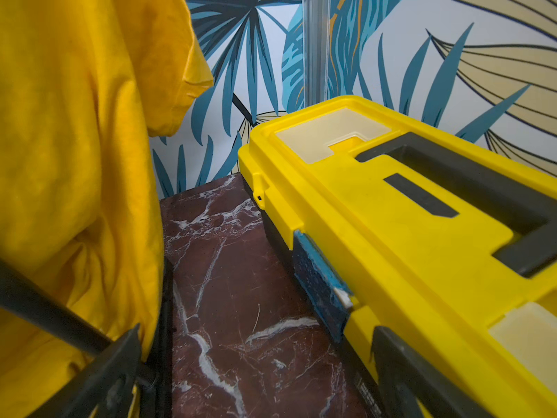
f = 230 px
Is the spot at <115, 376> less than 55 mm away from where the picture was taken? No
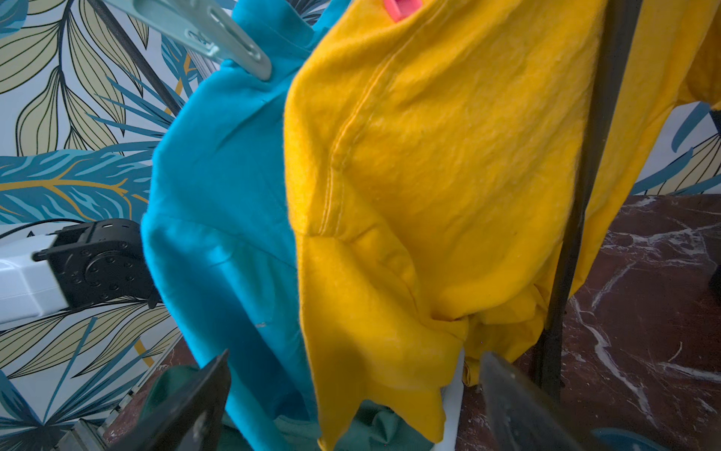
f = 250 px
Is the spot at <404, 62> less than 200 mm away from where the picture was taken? Yes
